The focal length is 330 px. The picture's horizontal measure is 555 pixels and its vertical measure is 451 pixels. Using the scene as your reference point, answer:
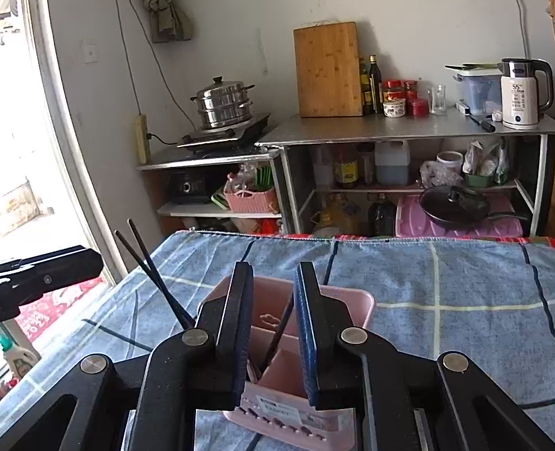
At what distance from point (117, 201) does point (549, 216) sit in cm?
191.7

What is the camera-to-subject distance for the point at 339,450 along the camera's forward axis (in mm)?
260

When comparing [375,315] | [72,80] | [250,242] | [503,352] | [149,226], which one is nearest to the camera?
[503,352]

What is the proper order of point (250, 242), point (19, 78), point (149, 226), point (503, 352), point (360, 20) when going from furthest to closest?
point (19, 78), point (149, 226), point (360, 20), point (250, 242), point (503, 352)

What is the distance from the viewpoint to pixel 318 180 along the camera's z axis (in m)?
1.56

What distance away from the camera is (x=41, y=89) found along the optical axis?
1.04 m

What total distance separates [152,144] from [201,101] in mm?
361

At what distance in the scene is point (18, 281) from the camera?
12.8cm

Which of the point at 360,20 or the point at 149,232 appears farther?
the point at 149,232

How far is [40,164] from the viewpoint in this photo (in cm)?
271.8

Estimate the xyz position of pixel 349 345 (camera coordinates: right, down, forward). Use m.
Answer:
(0.017, 0.029, 0.073)

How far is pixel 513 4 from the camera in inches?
36.94

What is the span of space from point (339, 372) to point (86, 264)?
16.4 centimetres

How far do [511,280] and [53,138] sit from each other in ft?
5.17

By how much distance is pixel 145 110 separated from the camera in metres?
1.48

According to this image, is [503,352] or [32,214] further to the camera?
[32,214]

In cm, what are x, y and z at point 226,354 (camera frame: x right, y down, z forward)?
(-1.2, 3.2, 7.7)

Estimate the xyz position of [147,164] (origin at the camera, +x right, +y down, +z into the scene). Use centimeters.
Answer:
(-62.2, -28.2, 147.7)

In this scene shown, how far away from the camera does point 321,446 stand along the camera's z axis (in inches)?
10.32

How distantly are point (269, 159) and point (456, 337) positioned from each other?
3.272 feet

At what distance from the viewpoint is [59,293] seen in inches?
69.35

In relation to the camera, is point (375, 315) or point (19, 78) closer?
point (375, 315)

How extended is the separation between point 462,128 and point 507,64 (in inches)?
11.64
